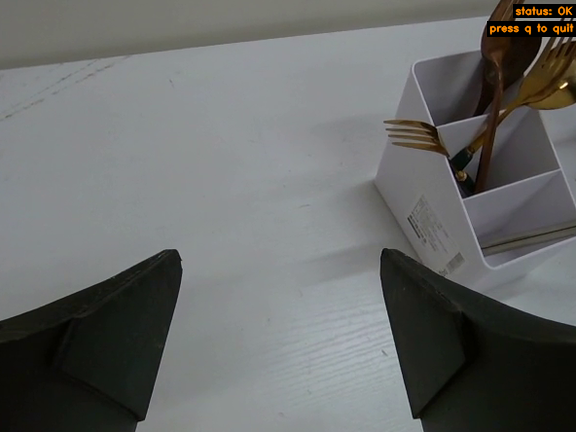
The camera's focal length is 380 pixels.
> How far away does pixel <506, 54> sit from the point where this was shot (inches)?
10.4
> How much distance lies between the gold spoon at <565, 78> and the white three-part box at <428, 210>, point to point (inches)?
5.1
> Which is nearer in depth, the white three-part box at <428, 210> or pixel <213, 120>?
white three-part box at <428, 210>
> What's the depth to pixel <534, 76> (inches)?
10.6
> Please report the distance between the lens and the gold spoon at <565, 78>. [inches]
10.3
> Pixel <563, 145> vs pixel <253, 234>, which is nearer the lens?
pixel <253, 234>
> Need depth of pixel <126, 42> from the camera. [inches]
18.6
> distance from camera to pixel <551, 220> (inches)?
11.7
